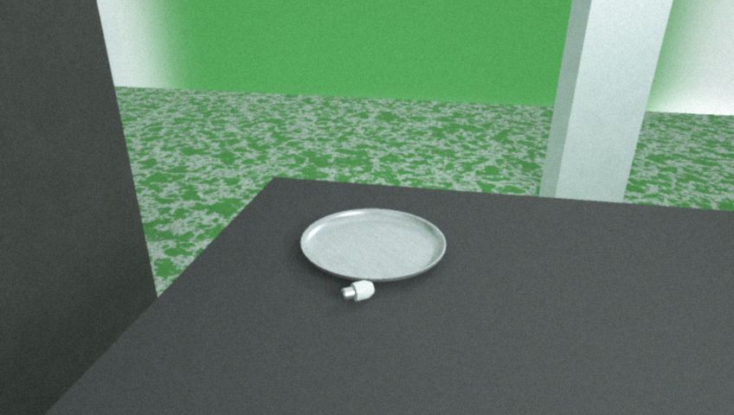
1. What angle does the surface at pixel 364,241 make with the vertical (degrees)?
90
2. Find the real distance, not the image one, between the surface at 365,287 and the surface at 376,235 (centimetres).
15
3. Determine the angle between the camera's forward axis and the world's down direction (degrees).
65
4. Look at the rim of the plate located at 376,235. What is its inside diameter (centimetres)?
18
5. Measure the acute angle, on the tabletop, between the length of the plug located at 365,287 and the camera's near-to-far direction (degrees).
65
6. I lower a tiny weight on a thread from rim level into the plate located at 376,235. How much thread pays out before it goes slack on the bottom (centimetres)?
1
